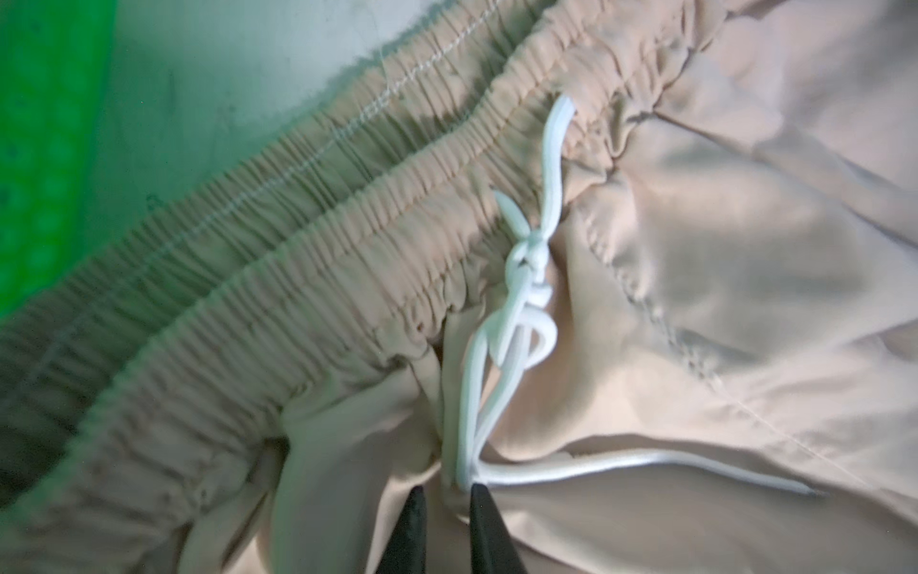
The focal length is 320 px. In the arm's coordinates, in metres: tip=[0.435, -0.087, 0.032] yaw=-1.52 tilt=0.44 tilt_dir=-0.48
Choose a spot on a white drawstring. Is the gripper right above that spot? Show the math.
White drawstring: pixel (502, 339)
Going straight down, the gripper lands at: (442, 493)
Error right in the picture ≈ 0.016 m
Error up in the picture ≈ 0.043 m
Picture right, in the arm's axes = (cos(yaw), sin(yaw)) = (cos(-1.52), sin(-1.52)) = (0.051, -0.999)
Picture up, in the arm's axes = (-sin(yaw), cos(yaw)) = (0.999, 0.051)
Move = error right × picture right + error up × picture up = 0.016 × (0.051, -0.999) + 0.043 × (0.999, 0.051) = (0.044, -0.014) m
Goal = tip + move = (0.435, -0.087) + (0.044, -0.014) = (0.479, -0.101) m
Length of the move = √(0.044² + (-0.014)²) = 0.046 m
Lined up (within 0.02 m)? 0.046 ≥ 0.02, so no
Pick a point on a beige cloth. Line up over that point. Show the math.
Beige cloth: pixel (285, 312)
Going straight down, the gripper lands at: (442, 493)
Error right in the picture ≈ -0.042 m
Error up in the picture ≈ 0.051 m
Picture right, in the arm's axes = (cos(yaw), sin(yaw)) = (cos(-1.52), sin(-1.52)) = (0.051, -0.999)
Picture up, in the arm's axes = (-sin(yaw), cos(yaw)) = (0.999, 0.051)
Move = error right × picture right + error up × picture up = -0.042 × (0.051, -0.999) + 0.051 × (0.999, 0.051) = (0.049, 0.045) m
Goal = tip + move = (0.435, -0.087) + (0.049, 0.045) = (0.484, -0.042) m
Length of the move = √(0.049² + 0.045²) = 0.067 m
Lined up to begin with (within 0.02 m)? 0.067 ≥ 0.02, so no
